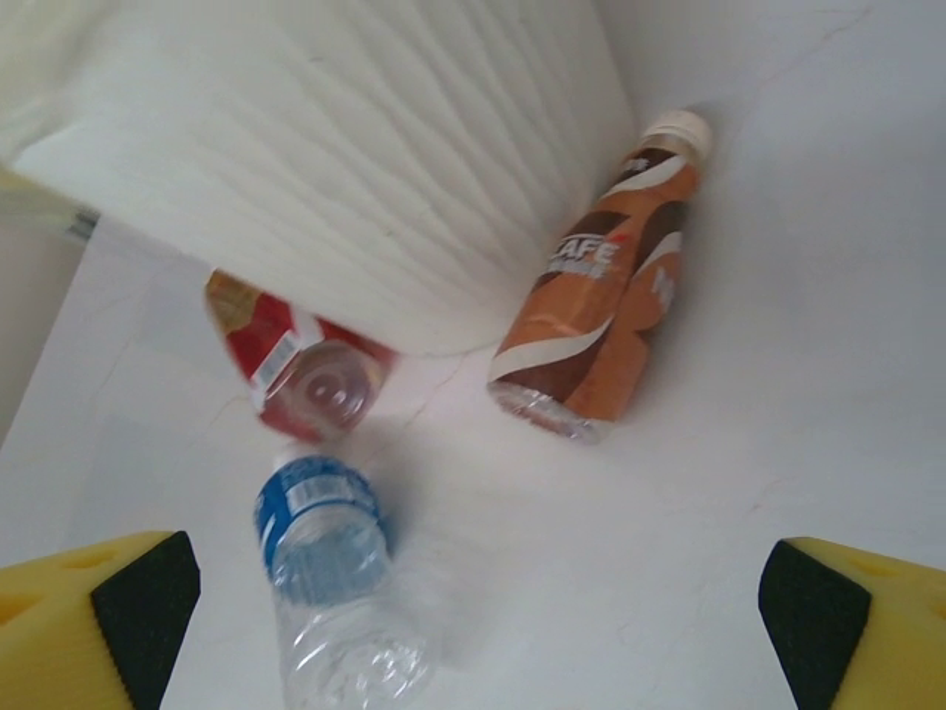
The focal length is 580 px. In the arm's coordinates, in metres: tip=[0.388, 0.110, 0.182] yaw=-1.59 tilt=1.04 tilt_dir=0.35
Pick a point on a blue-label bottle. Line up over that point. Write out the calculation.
Blue-label bottle: at (333, 570)
Going straight down, the gripper lands at: (703, 611)
Gap right in the picture ~ -0.152 m
Gap up in the picture ~ 0.018 m
Picture right, in the arm's axes = (cos(yaw), sin(yaw)) = (cos(-1.59), sin(-1.59)) = (-0.019, -1.000)
Picture up, in the arm's axes = (-sin(yaw), cos(yaw)) = (1.000, -0.019)
Move = gap right * picture right + gap up * picture up = -0.152 * (-0.019, -1.000) + 0.018 * (1.000, -0.019) = (0.021, 0.152) m
Goal = tip + move = (0.388, 0.110) + (0.021, 0.152) = (0.409, 0.262) m
Distance to move = sqrt(0.021**2 + 0.152**2) = 0.153 m
Lined up before the move (within 0.02 m)? 0.153 >= 0.02, so no
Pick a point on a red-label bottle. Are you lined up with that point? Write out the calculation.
Red-label bottle: at (296, 363)
Going straight down, the gripper lands at: (703, 611)
Gap right in the picture ~ -0.177 m
Gap up in the picture ~ 0.123 m
Picture right, in the arm's axes = (cos(yaw), sin(yaw)) = (cos(-1.59), sin(-1.59)) = (-0.019, -1.000)
Picture up, in the arm's axes = (-sin(yaw), cos(yaw)) = (1.000, -0.019)
Move = gap right * picture right + gap up * picture up = -0.177 * (-0.019, -1.000) + 0.123 * (1.000, -0.019) = (0.126, 0.175) m
Goal = tip + move = (0.388, 0.110) + (0.126, 0.175) = (0.514, 0.285) m
Distance to move = sqrt(0.126**2 + 0.175**2) = 0.216 m
Lined up (within 0.02 m)? 0.216 >= 0.02, so no
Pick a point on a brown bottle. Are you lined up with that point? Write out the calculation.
Brown bottle: at (606, 296)
Going straight down, the gripper lands at: (703, 611)
Gap right in the picture ~ -0.008 m
Gap up in the picture ~ 0.115 m
Picture right, in the arm's axes = (cos(yaw), sin(yaw)) = (cos(-1.59), sin(-1.59)) = (-0.019, -1.000)
Picture up, in the arm's axes = (-sin(yaw), cos(yaw)) = (1.000, -0.019)
Move = gap right * picture right + gap up * picture up = -0.008 * (-0.019, -1.000) + 0.115 * (1.000, -0.019) = (0.115, 0.006) m
Goal = tip + move = (0.388, 0.110) + (0.115, 0.006) = (0.503, 0.116) m
Distance to move = sqrt(0.115**2 + 0.006**2) = 0.115 m
Lined up (within 0.02 m)? 0.115 >= 0.02, so no
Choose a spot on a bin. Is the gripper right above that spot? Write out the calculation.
Bin: at (370, 148)
Going straight down, the gripper lands at: (703, 611)
Gap right in the picture ~ -0.055 m
Gap up in the picture ~ 0.137 m
Picture right, in the arm's axes = (cos(yaw), sin(yaw)) = (cos(-1.59), sin(-1.59)) = (-0.019, -1.000)
Picture up, in the arm's axes = (-sin(yaw), cos(yaw)) = (1.000, -0.019)
Move = gap right * picture right + gap up * picture up = -0.055 * (-0.019, -1.000) + 0.137 * (1.000, -0.019) = (0.138, 0.052) m
Goal = tip + move = (0.388, 0.110) + (0.138, 0.052) = (0.526, 0.162) m
Distance to move = sqrt(0.138**2 + 0.052**2) = 0.147 m
Lined up (within 0.02 m)? 0.147 >= 0.02, so no
